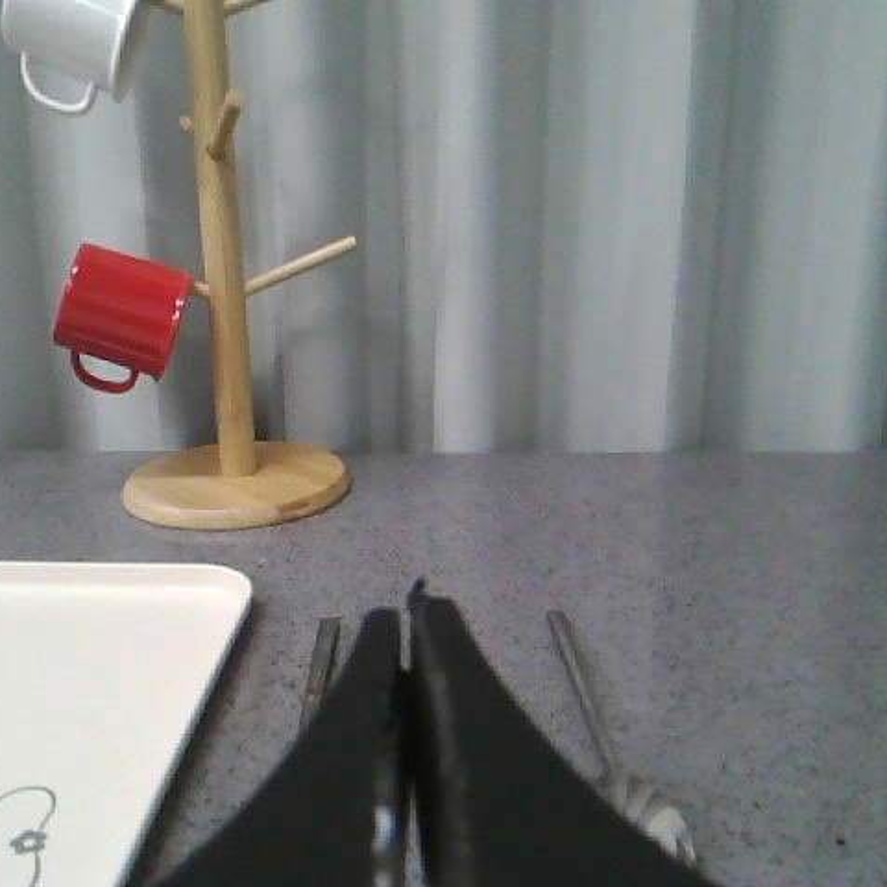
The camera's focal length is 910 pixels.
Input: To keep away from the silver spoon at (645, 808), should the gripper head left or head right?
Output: left
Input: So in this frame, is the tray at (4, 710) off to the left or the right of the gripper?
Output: left
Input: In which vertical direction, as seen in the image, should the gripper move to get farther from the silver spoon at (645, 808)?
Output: up
